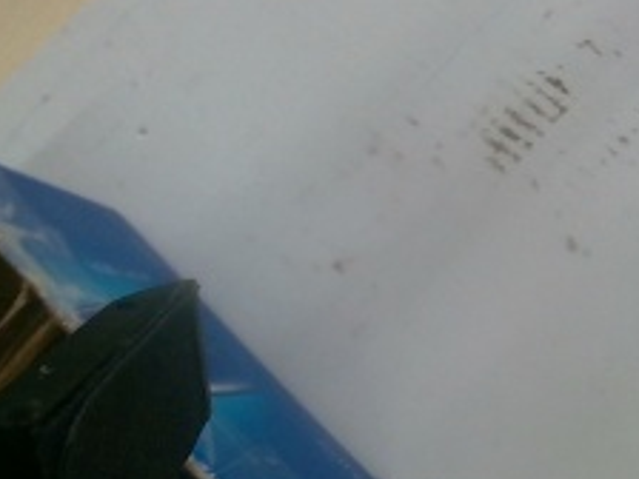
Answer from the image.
the surface at (275, 29) observed depth (millimetres) = 418
range the surface at (44, 172) to the surface at (55, 49) (millimetres) = 83
measured depth of the surface at (318, 292) (millimetres) = 386
shallower of the surface at (380, 243) and the surface at (64, 295) = surface at (64, 295)
the surface at (195, 243) observed depth (millimetres) = 404
the surface at (44, 172) z-depth (millimetres) = 429
